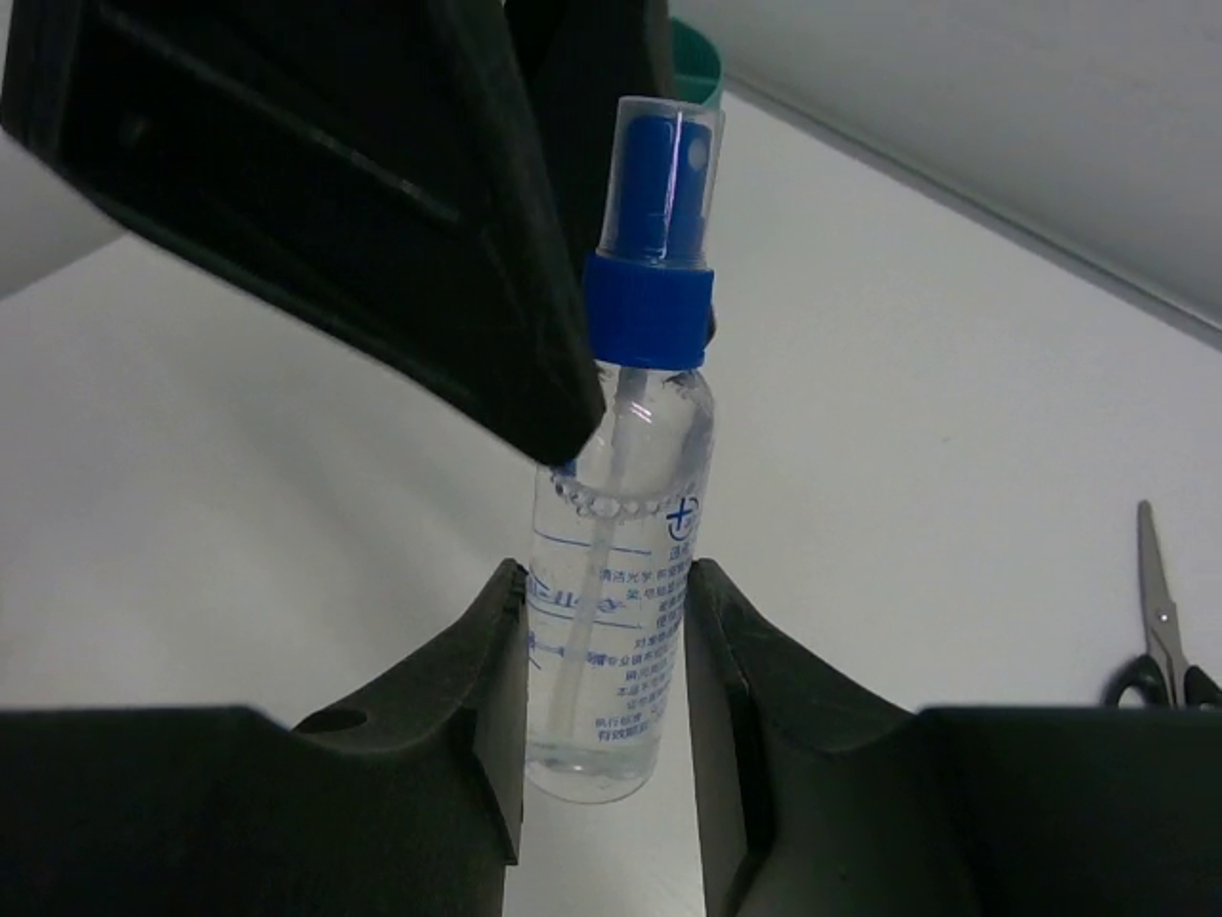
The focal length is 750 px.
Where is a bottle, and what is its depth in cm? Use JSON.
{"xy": [617, 514], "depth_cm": 12.6}
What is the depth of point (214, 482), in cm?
43.1
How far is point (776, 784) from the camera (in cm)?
6.9
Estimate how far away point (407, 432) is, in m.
0.448
